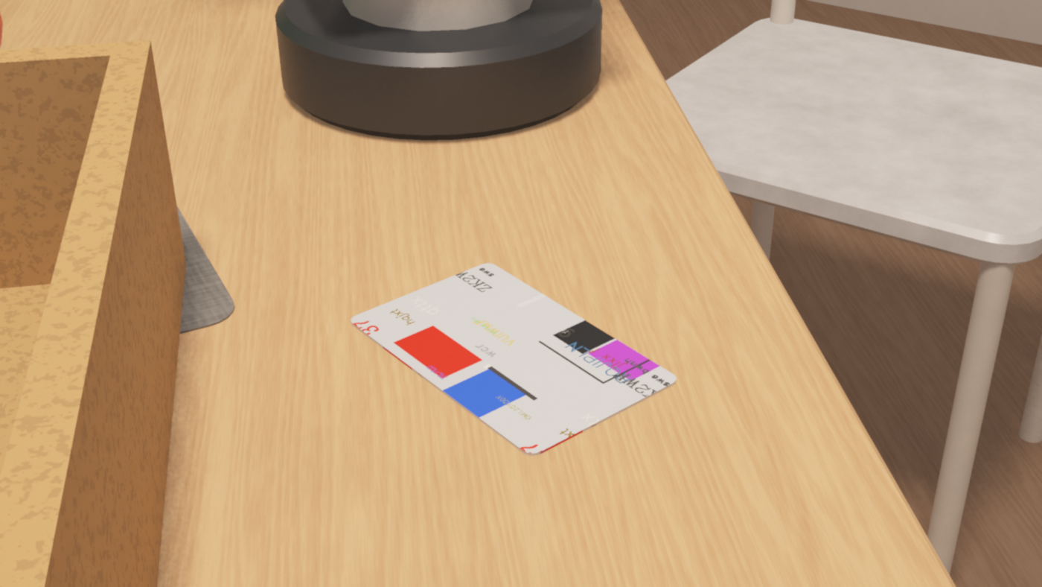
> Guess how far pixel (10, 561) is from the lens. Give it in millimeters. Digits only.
196
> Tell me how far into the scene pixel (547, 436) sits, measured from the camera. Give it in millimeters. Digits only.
344
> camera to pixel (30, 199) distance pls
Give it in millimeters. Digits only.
392
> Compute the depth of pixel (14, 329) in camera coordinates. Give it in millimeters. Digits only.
385
